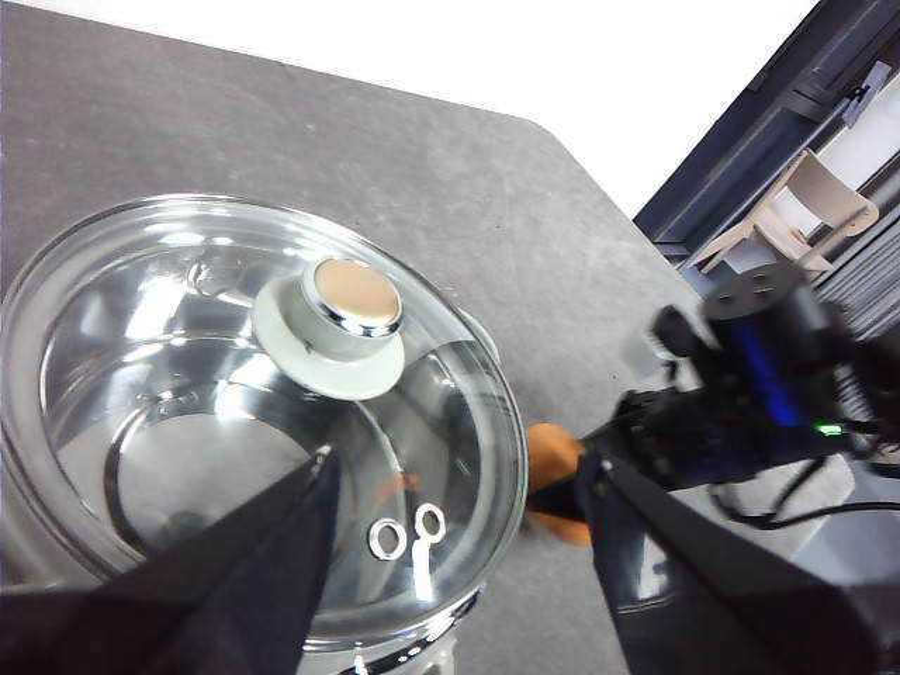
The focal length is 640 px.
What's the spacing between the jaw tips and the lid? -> 28.3 cm
